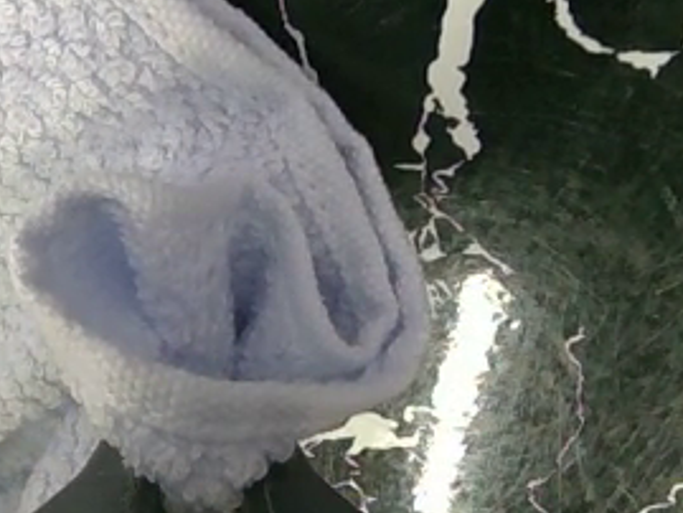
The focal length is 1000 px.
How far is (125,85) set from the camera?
0.424ft

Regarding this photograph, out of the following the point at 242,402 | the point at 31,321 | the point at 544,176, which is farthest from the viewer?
the point at 31,321

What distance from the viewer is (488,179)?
13.3 cm

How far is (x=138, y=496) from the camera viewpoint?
0.099 meters

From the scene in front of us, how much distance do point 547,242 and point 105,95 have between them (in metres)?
0.062

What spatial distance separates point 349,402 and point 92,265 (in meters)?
0.035

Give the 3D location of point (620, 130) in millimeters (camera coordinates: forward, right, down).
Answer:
(125, 33, -15)

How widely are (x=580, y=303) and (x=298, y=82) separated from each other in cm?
5.1

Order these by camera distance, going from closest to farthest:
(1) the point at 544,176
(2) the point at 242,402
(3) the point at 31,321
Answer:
(2) the point at 242,402, (1) the point at 544,176, (3) the point at 31,321

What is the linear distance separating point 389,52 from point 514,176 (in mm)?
23

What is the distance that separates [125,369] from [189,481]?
0.015 m

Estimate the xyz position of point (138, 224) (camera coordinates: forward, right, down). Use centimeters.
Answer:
(11.6, -2.4, -0.4)

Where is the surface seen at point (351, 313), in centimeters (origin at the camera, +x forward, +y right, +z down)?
(13.0, 0.1, 0.7)

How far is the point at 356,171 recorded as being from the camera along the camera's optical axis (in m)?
0.128

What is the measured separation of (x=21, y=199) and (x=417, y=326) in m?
0.060

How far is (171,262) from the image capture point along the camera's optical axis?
115mm

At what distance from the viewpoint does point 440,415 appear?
163 mm

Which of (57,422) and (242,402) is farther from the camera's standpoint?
(57,422)

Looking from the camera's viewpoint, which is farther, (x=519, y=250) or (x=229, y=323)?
(x=519, y=250)

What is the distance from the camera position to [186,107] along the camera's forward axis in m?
0.128

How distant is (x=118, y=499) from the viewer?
0.098 metres

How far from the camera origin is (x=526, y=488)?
6.70 inches

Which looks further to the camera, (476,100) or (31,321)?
(31,321)
